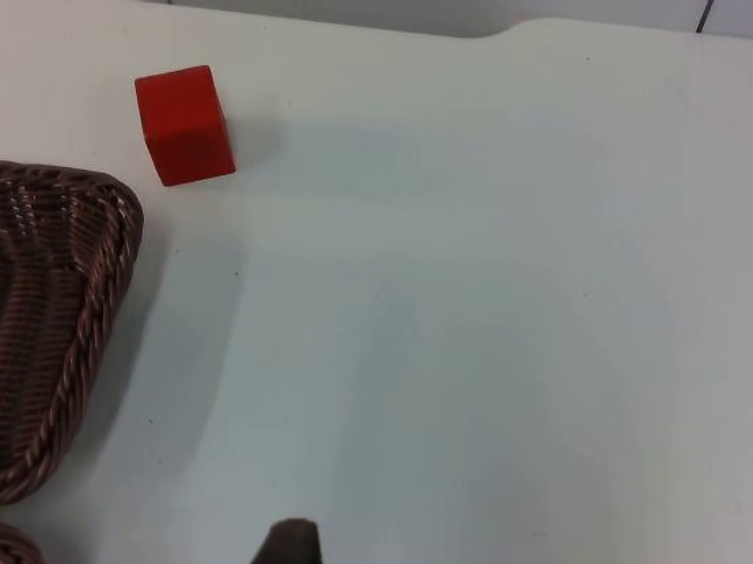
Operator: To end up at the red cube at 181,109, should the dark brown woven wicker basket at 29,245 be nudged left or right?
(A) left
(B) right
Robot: (B) right
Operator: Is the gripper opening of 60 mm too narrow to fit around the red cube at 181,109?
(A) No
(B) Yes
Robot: (A) No
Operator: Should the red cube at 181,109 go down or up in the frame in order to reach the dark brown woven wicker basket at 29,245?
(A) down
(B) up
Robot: (A) down
